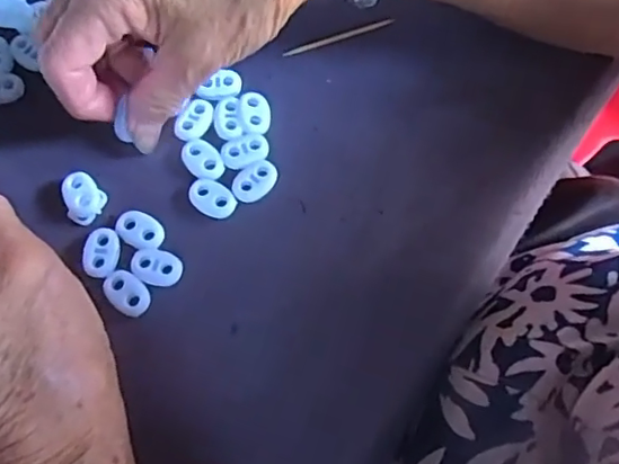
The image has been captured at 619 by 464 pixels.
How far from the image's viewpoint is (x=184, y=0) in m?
0.242

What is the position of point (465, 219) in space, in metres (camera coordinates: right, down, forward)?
(0.071, -0.006, 0.292)

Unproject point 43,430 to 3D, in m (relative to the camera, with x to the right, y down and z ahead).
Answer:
(-0.081, 0.060, 0.187)

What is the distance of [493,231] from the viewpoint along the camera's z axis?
0.292 m

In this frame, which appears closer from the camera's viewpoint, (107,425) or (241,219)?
(107,425)

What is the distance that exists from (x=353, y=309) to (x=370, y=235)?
34 mm

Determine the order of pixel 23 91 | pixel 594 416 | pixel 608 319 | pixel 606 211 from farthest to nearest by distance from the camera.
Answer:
pixel 606 211
pixel 23 91
pixel 608 319
pixel 594 416

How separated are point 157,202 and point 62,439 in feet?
0.403

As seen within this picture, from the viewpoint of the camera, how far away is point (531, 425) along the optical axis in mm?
241

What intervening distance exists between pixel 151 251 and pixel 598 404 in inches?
7.34

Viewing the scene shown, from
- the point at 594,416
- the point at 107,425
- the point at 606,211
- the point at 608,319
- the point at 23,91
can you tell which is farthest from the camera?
the point at 606,211

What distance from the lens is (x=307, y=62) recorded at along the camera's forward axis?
316 mm

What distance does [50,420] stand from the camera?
18.8 cm

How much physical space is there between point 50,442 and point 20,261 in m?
0.057

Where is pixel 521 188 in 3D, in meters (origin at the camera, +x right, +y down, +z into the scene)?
(0.099, -0.020, 0.301)

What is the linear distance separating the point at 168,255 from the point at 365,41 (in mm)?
147

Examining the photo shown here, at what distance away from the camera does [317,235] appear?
0.284 m

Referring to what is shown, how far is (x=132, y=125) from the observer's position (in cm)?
28.5

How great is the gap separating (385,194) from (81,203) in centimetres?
13.8

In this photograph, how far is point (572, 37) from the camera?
0.303 meters

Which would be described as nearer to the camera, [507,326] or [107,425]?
[107,425]

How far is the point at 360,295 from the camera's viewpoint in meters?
0.280

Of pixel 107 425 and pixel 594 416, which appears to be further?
pixel 594 416
